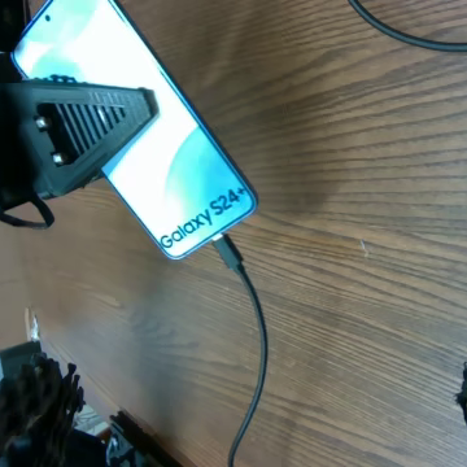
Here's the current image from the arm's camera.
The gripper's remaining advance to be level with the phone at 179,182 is 16.5 cm.
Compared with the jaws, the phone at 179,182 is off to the left.
